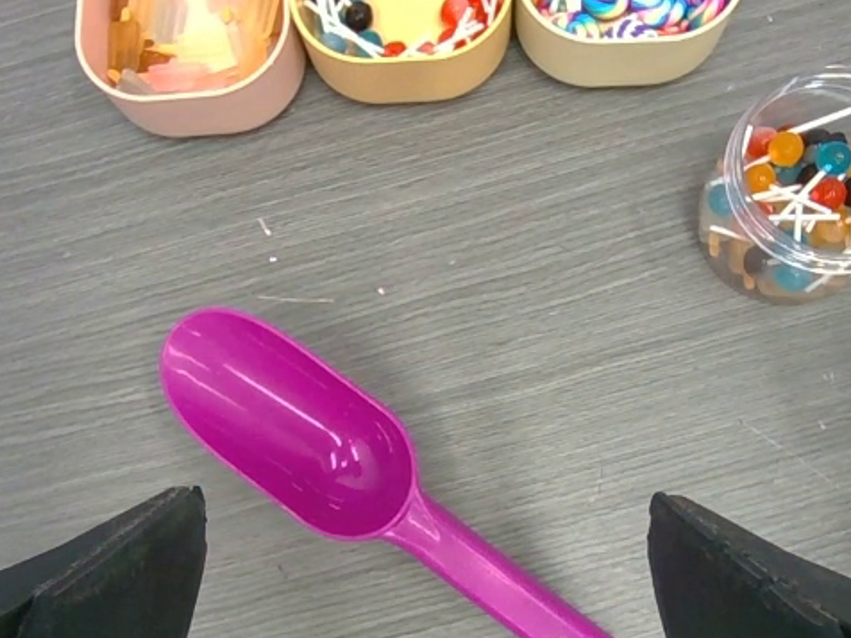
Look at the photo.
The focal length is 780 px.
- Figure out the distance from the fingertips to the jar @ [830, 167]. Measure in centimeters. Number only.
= 27.3
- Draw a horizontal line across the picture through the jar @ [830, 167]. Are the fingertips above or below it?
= below
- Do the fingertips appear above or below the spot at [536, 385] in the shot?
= below
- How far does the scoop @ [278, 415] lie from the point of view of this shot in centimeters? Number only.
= 32.4
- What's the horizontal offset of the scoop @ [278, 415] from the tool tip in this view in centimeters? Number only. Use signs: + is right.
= -6.4
